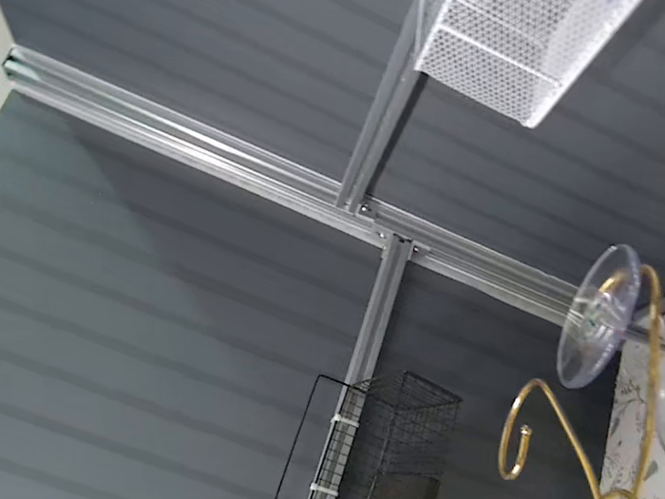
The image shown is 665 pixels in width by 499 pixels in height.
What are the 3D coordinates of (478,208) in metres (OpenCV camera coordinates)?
(0.203, -0.049, 0.880)

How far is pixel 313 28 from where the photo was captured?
0.72 metres

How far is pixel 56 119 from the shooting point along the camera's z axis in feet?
3.12

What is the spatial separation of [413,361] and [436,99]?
1.158 ft

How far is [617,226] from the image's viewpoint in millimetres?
802

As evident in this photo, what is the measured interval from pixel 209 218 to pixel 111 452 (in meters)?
0.32

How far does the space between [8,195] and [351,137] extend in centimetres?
45.1

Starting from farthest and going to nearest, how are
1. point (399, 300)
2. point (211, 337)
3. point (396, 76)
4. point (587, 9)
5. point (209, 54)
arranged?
point (399, 300) > point (211, 337) > point (209, 54) > point (396, 76) > point (587, 9)

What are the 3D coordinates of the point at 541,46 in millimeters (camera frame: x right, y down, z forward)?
(146, -129, 453)

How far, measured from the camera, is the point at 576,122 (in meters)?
0.68

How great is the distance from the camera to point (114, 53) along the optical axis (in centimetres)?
88.2

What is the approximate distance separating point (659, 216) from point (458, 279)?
30.6 centimetres

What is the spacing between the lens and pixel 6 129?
931mm

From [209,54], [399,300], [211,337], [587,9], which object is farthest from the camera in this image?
[399,300]

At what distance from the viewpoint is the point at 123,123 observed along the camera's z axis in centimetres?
94.6

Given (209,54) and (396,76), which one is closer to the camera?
(396,76)

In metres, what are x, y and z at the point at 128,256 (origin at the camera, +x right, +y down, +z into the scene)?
(-0.267, 0.015, 0.893)

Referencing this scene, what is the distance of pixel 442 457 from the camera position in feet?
2.75

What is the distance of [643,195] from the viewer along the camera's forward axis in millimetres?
737

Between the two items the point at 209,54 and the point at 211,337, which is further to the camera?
the point at 211,337

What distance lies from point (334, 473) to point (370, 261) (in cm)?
30.0

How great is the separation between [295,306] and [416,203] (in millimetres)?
220

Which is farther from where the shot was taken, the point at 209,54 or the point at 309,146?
the point at 309,146
